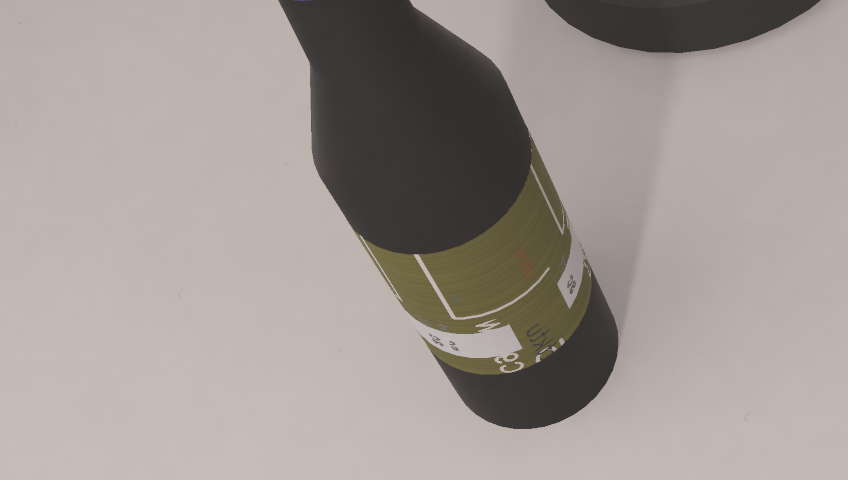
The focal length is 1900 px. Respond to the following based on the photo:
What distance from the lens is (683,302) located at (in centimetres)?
64.5

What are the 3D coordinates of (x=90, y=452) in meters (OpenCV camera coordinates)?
(-0.121, 0.077, 0.688)

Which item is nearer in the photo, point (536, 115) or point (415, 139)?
point (415, 139)

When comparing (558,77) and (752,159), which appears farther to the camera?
(558,77)

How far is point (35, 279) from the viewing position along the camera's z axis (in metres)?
0.739

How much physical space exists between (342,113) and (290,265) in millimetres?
200

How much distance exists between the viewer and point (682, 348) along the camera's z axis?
0.636m

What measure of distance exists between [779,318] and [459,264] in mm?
136

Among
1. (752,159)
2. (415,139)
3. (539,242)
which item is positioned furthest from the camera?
(752,159)

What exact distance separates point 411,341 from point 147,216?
0.132 m

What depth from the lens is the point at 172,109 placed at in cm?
76.4

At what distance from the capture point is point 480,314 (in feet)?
1.883

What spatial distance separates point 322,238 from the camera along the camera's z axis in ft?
2.319

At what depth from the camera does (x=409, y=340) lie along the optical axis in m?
0.671

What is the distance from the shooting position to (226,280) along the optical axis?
2.330 ft

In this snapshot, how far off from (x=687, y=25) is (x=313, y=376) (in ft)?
0.604

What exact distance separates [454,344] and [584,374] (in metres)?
0.054

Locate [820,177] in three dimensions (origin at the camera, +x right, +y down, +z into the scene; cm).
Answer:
(13.7, -2.2, 65.4)

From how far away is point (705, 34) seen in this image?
2.249ft

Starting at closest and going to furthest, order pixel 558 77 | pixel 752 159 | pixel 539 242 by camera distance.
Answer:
pixel 539 242 → pixel 752 159 → pixel 558 77

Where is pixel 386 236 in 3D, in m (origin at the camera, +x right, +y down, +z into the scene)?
(-0.011, -0.001, 0.542)

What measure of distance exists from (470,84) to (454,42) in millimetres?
13

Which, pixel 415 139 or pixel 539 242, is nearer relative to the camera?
pixel 415 139
